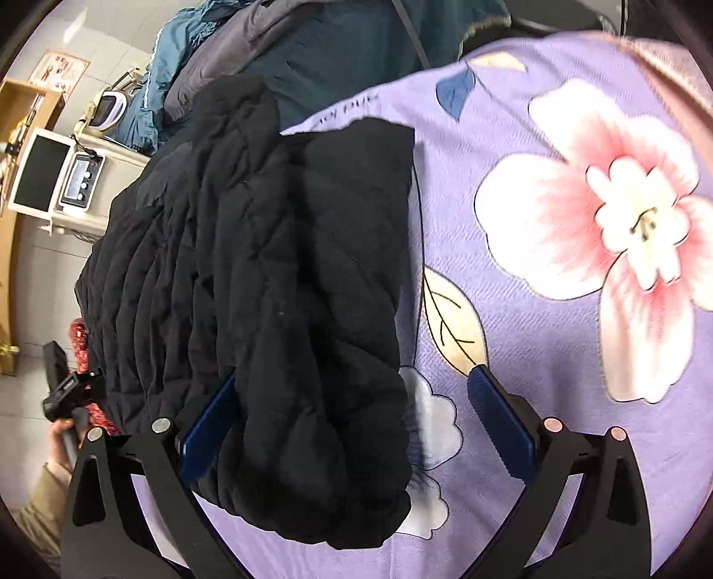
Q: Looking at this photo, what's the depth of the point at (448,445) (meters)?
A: It's about 0.105m away.
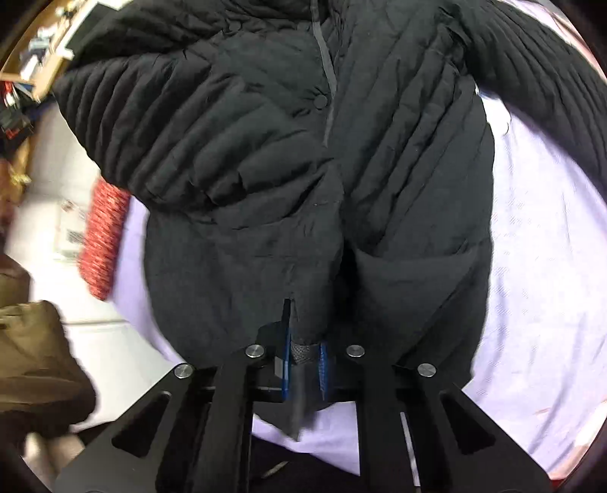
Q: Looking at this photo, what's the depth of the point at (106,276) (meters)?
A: It's about 0.447m away.
